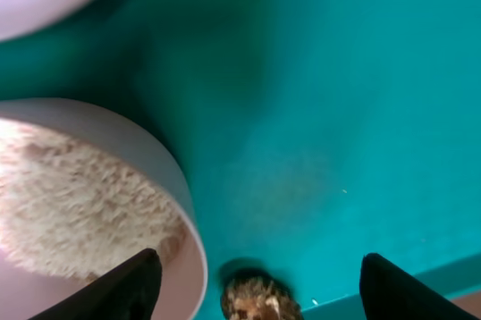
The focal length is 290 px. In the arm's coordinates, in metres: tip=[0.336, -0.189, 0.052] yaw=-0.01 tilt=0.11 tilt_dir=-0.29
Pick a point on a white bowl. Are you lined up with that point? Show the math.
White bowl: at (15, 294)
Where the gripper would land: (248, 175)
Error right in the picture ~ -0.111 m
Error up in the picture ~ -0.045 m
Picture right, in the arm's axes = (cos(yaw), sin(yaw)) = (cos(-0.01), sin(-0.01)) = (1.000, -0.010)
Picture up, in the arm's axes = (-sin(yaw), cos(yaw)) = (0.010, 1.000)
Move = error right * picture right + error up * picture up = -0.111 * (1.000, -0.010) + (-0.045) * (0.010, 1.000) = (-0.111, -0.044) m
Goal = tip + move = (0.336, -0.189) + (-0.111, -0.044) = (0.225, -0.233) m
Distance to move = sqrt((-0.111)**2 + (-0.044)**2) = 0.119 m
Lined up (within 0.02 m)? 0.119 >= 0.02, so no
